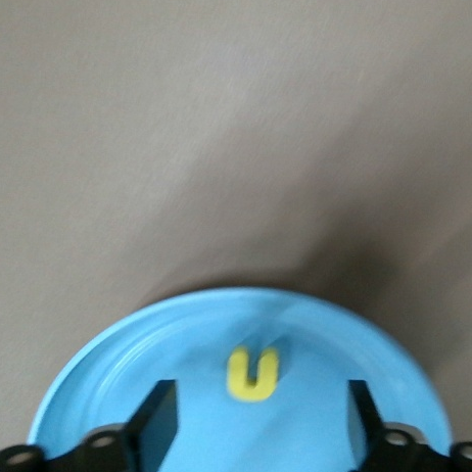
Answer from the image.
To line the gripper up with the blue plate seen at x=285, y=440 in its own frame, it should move 0.9 cm to the right and 3.9 cm down.
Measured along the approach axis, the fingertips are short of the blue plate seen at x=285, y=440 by 3.2 cm.
